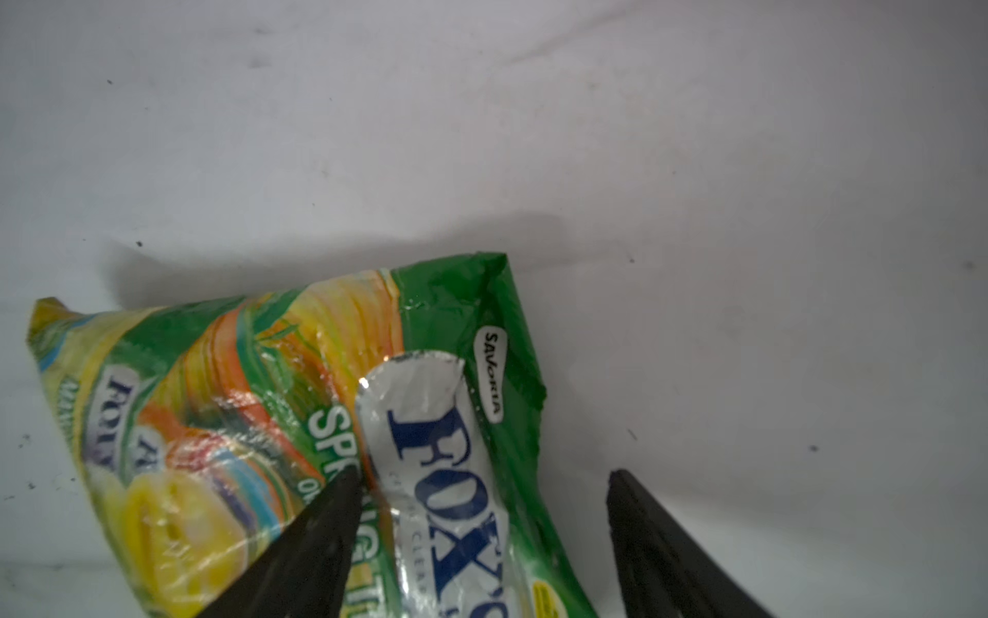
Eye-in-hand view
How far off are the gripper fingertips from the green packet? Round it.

Approx. 0.07 m.

